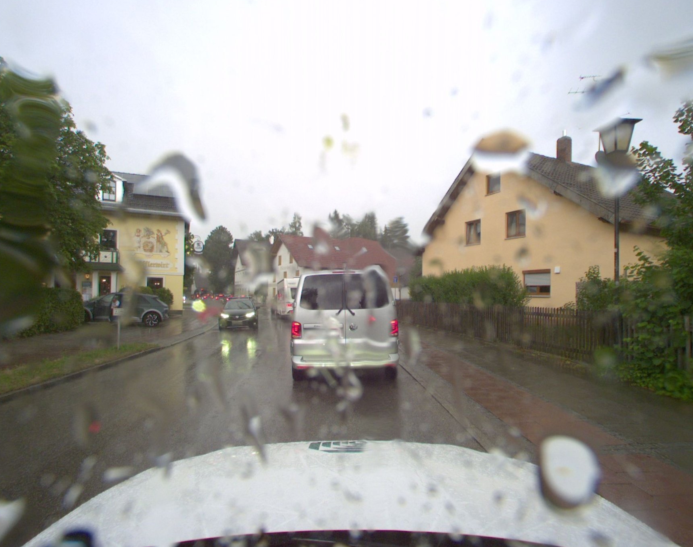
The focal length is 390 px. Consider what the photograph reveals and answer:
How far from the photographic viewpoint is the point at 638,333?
578 centimetres

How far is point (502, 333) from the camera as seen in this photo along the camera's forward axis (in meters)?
10.6

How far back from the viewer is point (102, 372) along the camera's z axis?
7.90 m

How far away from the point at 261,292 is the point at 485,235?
150ft

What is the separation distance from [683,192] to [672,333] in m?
2.04

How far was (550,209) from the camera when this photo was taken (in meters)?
16.1

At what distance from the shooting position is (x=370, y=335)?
637 cm

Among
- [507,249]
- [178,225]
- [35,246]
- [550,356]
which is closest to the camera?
[550,356]

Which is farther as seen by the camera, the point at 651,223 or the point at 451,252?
the point at 451,252

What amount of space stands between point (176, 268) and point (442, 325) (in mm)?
19395

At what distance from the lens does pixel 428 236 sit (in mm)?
22890

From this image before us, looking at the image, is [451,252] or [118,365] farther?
[451,252]

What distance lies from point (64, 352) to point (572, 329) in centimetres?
1161

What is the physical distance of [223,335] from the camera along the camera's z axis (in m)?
15.0

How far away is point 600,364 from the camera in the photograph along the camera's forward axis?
6796 millimetres

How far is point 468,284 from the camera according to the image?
42.0 feet

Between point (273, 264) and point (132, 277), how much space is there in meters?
30.8

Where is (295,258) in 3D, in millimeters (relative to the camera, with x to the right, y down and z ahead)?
(-6248, -1727, 47016)

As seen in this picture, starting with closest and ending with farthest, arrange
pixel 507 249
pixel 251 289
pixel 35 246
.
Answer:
pixel 35 246 → pixel 507 249 → pixel 251 289

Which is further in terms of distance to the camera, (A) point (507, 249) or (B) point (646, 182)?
(A) point (507, 249)

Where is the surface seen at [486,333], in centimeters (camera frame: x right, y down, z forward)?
(402, 175, 1136)

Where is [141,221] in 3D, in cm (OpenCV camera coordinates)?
(-1360, -332, 2541)

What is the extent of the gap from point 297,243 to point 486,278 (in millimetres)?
41328
